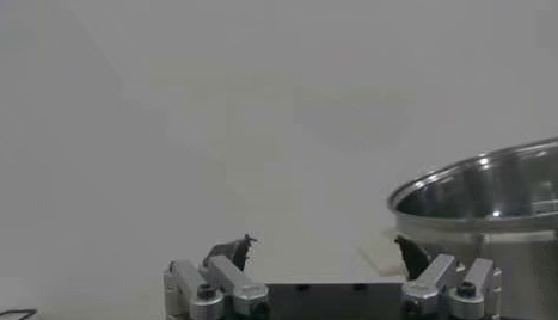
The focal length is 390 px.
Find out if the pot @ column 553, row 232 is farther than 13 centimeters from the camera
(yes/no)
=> Yes
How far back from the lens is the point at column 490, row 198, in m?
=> Approximately 0.450 meters
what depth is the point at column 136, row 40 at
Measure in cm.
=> Approximately 59.1 centimeters
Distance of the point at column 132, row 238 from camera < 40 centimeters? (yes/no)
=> No
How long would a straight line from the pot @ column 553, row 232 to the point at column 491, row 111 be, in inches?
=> Approximately 17.9 inches
